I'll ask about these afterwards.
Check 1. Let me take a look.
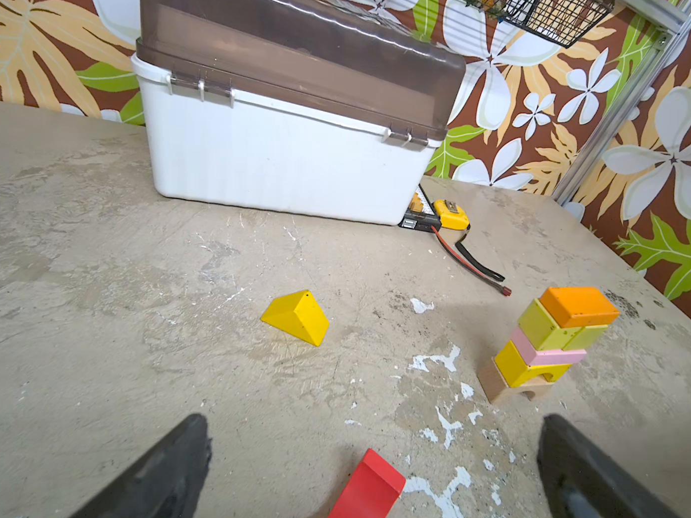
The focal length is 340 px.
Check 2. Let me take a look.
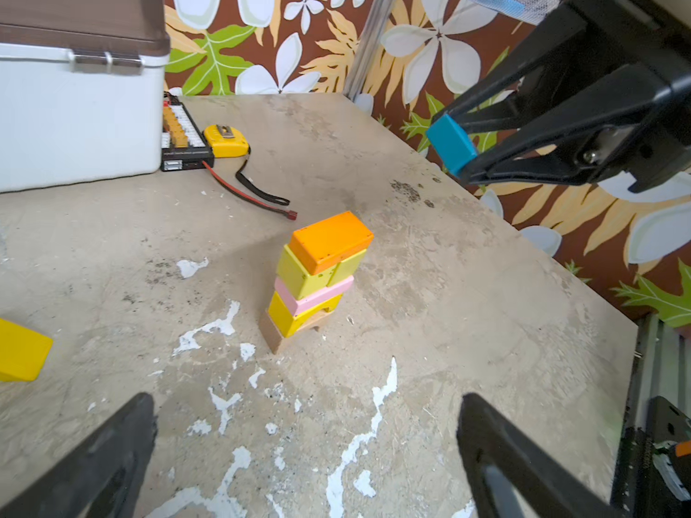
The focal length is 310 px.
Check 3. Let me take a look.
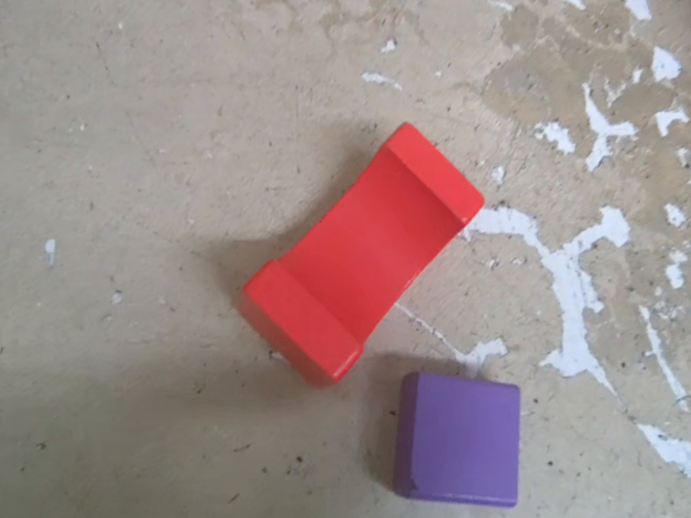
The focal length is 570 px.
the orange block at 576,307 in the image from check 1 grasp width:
3.3 centimetres.
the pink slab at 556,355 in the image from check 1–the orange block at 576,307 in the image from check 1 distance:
4.9 centimetres.
